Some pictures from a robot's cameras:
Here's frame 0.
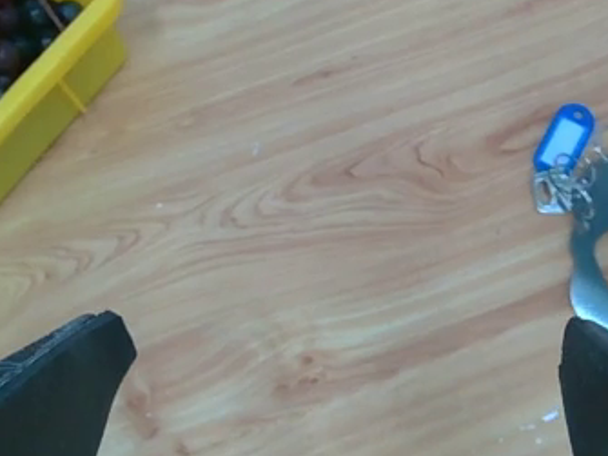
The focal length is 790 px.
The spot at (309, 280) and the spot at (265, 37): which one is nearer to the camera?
spot at (309, 280)
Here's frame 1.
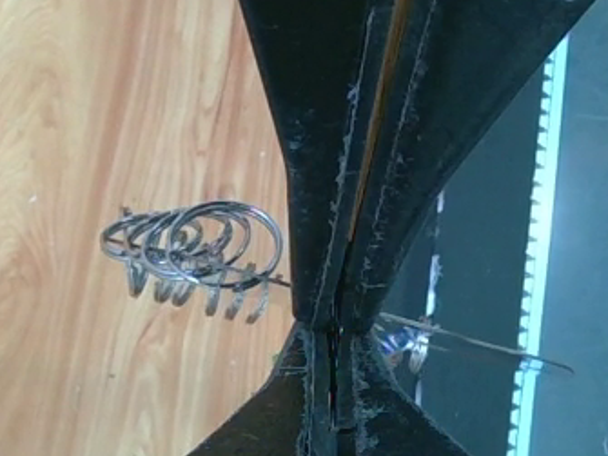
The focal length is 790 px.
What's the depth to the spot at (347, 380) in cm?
10.8
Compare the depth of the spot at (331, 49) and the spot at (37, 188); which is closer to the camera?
spot at (331, 49)
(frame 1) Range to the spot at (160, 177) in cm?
44.4
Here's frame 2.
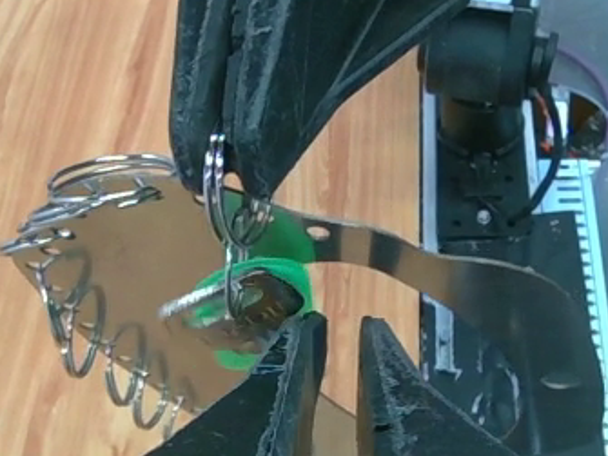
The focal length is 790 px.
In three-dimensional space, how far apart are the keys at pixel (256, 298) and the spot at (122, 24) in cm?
68.2
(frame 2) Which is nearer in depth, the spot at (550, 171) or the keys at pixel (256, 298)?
keys at pixel (256, 298)
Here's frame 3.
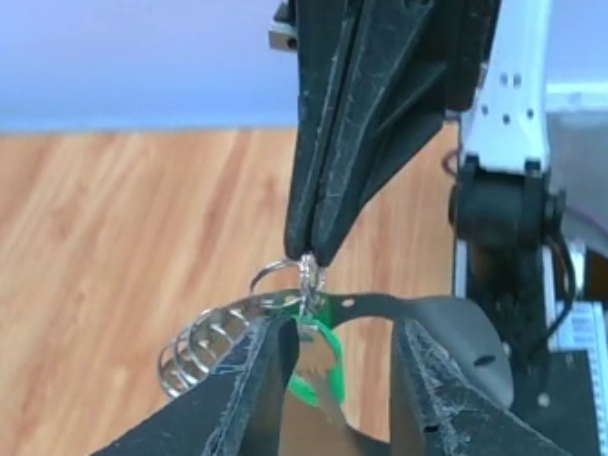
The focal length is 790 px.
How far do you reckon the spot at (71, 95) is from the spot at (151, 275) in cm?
36.3
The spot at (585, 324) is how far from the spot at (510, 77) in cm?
23.1
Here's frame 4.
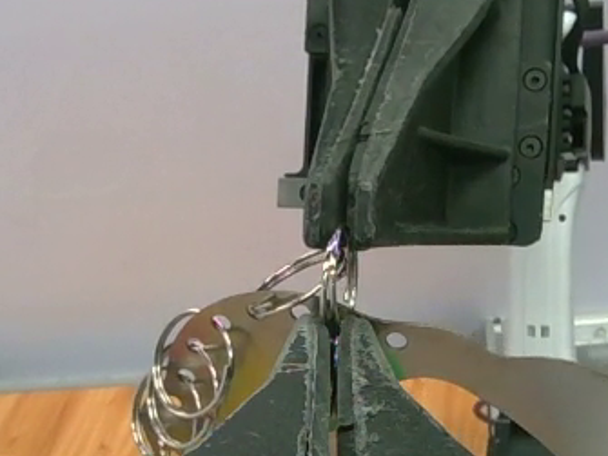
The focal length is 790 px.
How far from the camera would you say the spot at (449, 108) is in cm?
20.0
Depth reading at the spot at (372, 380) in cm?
10.7
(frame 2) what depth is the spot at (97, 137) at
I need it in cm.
68.9
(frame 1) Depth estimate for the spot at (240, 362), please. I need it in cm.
43.2
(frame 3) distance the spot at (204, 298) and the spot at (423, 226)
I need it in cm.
22.8
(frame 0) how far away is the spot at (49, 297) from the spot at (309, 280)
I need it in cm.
14.7
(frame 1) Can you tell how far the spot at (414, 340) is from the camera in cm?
42.2
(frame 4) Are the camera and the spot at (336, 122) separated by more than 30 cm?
No.
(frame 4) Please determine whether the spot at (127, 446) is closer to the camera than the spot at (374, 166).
No.
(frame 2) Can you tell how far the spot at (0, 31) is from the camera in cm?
77.7
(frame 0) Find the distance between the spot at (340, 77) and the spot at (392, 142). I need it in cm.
5.5
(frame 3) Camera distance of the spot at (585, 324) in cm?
66.6
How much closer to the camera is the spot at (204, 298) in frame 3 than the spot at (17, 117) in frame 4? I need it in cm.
12.2
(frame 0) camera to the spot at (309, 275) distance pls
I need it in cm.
42.6
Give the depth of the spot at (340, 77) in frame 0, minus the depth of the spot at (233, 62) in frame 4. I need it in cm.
-34.6
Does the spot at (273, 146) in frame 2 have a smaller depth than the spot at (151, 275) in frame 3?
Yes.
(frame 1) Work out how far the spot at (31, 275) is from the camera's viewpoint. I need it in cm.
43.1
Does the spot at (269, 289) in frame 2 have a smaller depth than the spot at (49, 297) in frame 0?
Yes.
